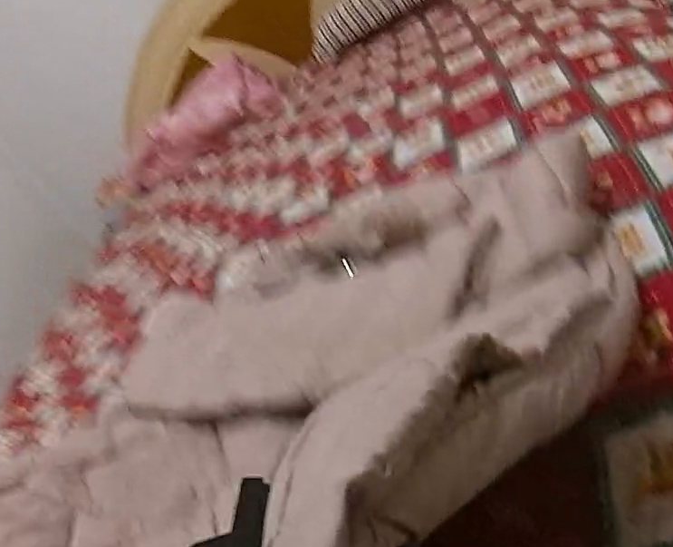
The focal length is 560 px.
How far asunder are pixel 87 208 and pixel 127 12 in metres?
0.917

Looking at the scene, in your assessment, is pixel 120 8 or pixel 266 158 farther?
pixel 120 8

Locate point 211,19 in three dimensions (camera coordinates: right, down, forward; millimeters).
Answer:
(-429, -936, 1830)

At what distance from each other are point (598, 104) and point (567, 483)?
0.407 m

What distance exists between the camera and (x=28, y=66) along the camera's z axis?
6.473 feet

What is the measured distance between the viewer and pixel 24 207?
215.2 centimetres

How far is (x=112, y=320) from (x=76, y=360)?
0.302ft

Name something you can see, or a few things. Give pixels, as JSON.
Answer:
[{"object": "coat", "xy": [394, 318]}]

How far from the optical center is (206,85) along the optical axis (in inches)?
70.06

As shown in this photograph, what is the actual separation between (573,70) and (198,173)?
1.038 metres

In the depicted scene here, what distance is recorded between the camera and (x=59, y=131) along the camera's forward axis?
2140 millimetres

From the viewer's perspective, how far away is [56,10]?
1.846m

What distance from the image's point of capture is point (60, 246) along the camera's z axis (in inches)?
89.58

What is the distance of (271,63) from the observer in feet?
6.278

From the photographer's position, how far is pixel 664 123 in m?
0.402

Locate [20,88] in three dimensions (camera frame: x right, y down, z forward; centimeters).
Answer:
(-133.1, -85.2, 202.6)

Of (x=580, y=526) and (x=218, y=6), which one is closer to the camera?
(x=580, y=526)

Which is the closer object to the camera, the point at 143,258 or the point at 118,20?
the point at 143,258
